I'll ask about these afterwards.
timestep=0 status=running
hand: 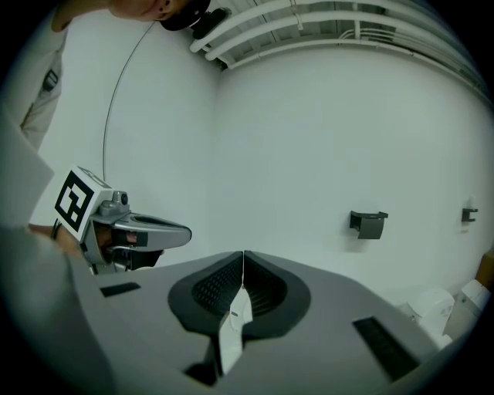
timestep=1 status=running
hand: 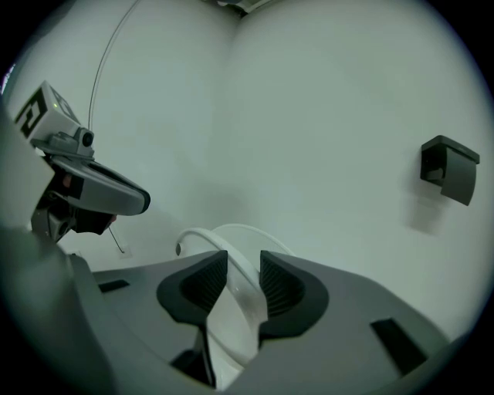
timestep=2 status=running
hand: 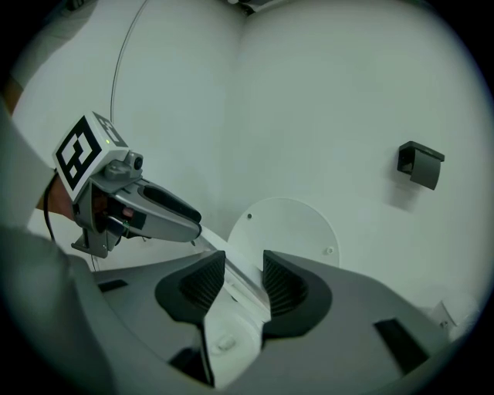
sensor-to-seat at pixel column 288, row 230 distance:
31.3 centimetres.
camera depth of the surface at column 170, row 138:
56.5 centimetres.
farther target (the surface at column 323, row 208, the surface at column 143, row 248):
The surface at column 143, row 248.
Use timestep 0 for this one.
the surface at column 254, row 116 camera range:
79.1 centimetres.
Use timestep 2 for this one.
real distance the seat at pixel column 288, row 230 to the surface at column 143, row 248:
85.6 centimetres.
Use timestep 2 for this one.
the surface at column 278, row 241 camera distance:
32.8 centimetres.
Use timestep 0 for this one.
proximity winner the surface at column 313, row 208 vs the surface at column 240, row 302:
The surface at column 240, row 302.
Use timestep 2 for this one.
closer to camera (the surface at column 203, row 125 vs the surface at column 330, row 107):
The surface at column 330, row 107.
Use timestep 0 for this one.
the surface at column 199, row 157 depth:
88.8 centimetres.
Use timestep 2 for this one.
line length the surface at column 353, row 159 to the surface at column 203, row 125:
86.2 centimetres.
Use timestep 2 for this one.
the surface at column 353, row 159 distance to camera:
37.2 centimetres.
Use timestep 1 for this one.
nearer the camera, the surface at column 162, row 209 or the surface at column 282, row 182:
The surface at column 282, row 182.
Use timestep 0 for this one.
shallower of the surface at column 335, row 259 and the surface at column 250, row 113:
The surface at column 335, row 259.
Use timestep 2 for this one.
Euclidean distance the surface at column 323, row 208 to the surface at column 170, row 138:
89.3 centimetres.
